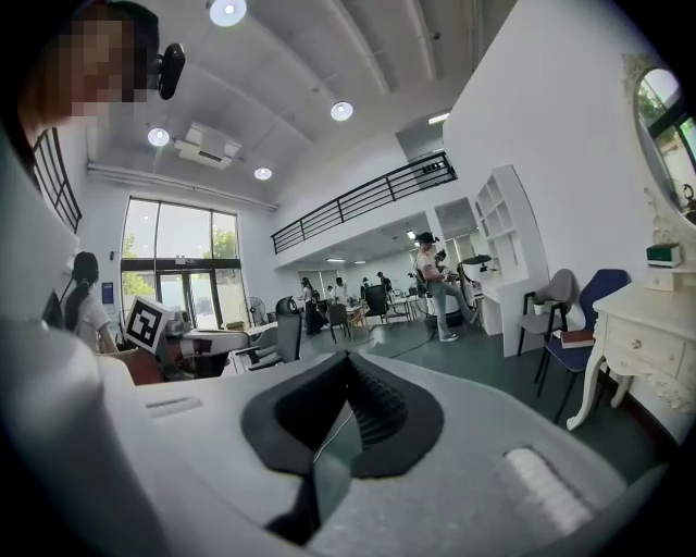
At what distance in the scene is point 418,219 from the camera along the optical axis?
138.35 inches

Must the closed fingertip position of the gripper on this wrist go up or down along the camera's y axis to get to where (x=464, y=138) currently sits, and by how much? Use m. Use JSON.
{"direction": "up", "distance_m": 1.983}

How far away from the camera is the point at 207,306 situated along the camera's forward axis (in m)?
3.51

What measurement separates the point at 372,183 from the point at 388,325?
3334 millimetres

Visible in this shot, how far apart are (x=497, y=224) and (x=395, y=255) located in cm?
432.4

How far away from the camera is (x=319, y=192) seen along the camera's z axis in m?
4.36

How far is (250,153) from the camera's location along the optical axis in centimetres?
361.5

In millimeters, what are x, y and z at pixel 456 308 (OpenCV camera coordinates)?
(1811, 590, 2476)

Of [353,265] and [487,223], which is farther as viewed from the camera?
[353,265]

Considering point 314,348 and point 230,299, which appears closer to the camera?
point 314,348

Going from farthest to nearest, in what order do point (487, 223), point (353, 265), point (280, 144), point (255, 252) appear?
point (353, 265) > point (255, 252) > point (280, 144) > point (487, 223)

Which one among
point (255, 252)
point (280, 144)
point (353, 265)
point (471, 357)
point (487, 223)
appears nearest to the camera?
point (471, 357)

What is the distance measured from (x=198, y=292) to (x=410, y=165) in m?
6.05

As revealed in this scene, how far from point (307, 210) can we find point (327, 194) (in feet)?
2.63

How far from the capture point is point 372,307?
11.070 feet

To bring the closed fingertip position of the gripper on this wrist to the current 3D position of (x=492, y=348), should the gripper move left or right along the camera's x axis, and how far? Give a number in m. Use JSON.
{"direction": "right", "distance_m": 1.589}

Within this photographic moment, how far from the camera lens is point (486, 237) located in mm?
1825

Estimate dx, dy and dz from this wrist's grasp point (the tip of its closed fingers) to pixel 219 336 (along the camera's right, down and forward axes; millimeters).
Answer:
(-179, 37, 85)

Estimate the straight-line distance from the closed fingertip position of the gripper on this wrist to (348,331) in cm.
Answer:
327.0

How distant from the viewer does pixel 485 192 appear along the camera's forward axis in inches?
57.54

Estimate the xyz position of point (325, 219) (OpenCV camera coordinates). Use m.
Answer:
(-0.627, -1.458, 4.265)

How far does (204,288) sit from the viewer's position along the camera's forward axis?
3534 mm

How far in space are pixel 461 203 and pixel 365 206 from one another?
217.2cm

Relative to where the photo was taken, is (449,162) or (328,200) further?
(328,200)

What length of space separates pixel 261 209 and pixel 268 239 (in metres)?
1.12

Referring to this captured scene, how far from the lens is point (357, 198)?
387.3cm

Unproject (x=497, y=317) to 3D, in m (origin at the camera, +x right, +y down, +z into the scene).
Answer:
(1.796, 0.528, 1.565)
